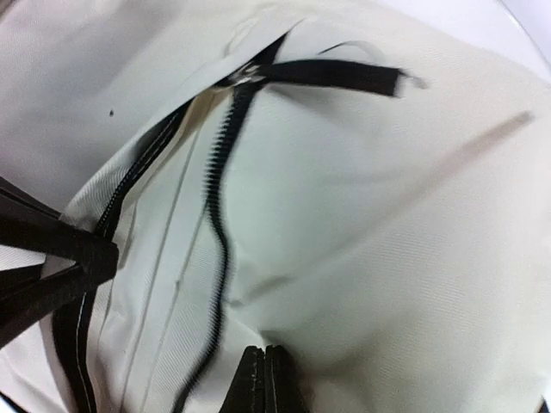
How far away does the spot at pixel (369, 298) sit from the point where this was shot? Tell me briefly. The z-distance from the camera to the spot at pixel (369, 298) is 0.120m.
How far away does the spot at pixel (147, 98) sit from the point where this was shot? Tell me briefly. The z-distance from the camera to the spot at pixel (147, 98) is 0.123m.
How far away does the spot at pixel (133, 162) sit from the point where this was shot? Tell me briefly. The z-distance from the camera to the spot at pixel (133, 162) is 0.114m.
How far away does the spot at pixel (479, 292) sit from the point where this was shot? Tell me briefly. The z-distance from the camera to the spot at pixel (479, 292) is 0.123m.
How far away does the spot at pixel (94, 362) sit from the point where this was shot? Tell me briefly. The z-distance from the camera to the spot at pixel (94, 362) is 0.113m.
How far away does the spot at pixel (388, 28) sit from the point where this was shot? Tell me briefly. The z-distance from the camera to the spot at pixel (388, 28) is 0.136m.
